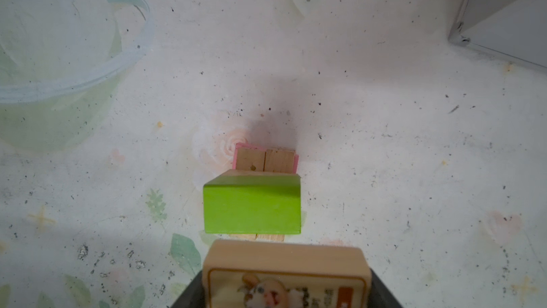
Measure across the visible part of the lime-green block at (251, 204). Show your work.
Actual span ≈ 5.7 cm
Opposite edges: (203, 204), (300, 204)
Span in pixels = 300 - 203 = 97 px
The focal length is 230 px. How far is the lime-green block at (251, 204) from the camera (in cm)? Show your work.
Depth = focal length * actual span / span in pixels = 230 * 5.7 / 97 = 13.5 cm
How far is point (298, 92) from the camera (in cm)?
23.3
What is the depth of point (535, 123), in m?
0.22
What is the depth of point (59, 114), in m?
0.25
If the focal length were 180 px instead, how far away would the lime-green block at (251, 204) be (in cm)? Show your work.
Depth = focal length * actual span / span in pixels = 180 * 5.7 / 97 = 10.6 cm
